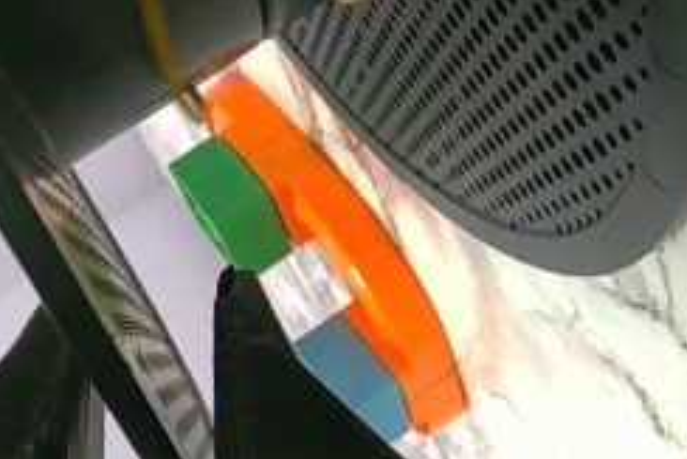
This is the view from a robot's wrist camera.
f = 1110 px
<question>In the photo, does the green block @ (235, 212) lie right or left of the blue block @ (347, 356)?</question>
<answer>left</answer>
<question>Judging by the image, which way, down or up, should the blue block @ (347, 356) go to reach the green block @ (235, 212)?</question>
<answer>up</answer>
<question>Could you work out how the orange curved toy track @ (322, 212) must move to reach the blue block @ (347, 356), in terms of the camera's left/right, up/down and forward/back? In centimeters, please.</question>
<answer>right: 1.0, down: 4.6 and forward: 1.9</answer>
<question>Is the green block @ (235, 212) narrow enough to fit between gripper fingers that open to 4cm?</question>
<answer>yes</answer>
